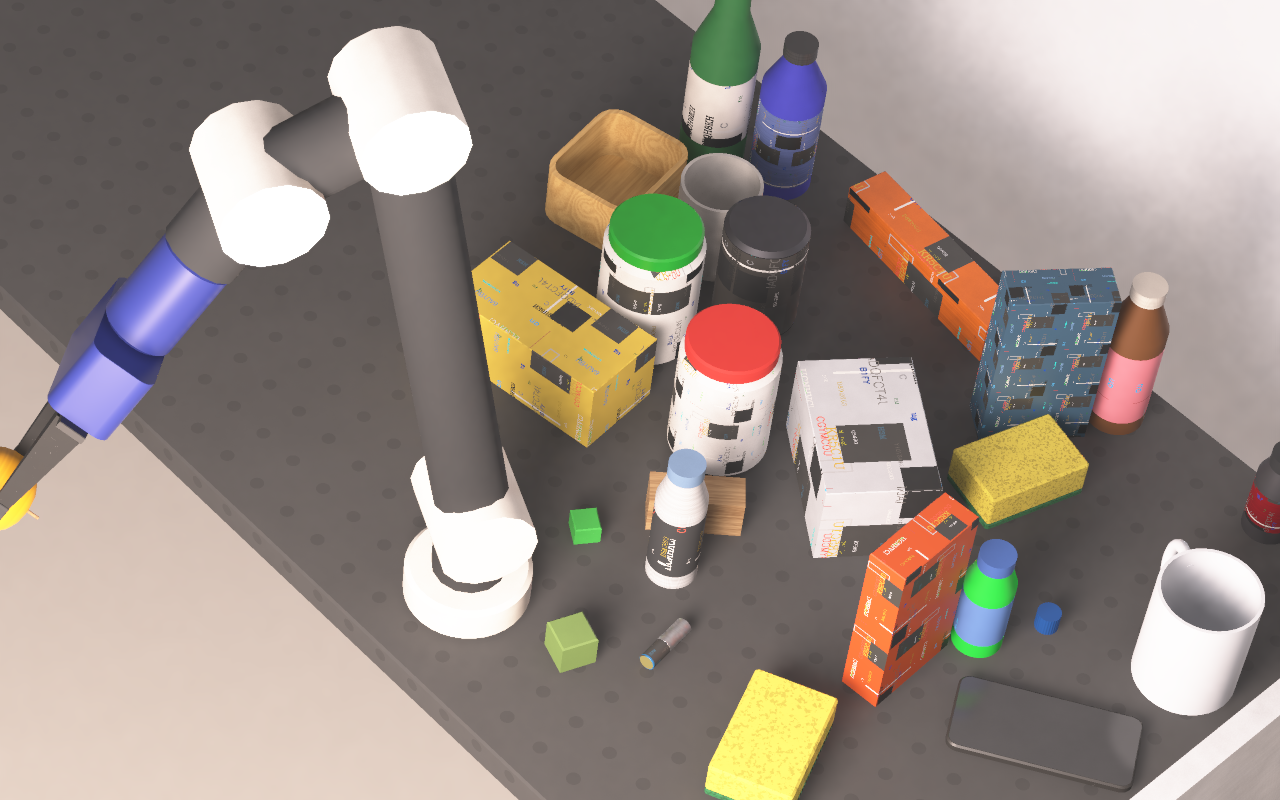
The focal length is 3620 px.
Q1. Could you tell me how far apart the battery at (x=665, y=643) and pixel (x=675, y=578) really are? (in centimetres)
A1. 7cm.

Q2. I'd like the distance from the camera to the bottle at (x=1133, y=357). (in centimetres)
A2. 301cm.

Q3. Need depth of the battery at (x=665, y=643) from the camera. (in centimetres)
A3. 287cm.

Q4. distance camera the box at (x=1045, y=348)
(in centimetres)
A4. 298cm.

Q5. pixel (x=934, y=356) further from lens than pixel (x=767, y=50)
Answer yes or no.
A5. No.

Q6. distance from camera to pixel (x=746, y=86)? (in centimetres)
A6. 316cm.

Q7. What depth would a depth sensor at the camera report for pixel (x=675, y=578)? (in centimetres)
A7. 292cm.

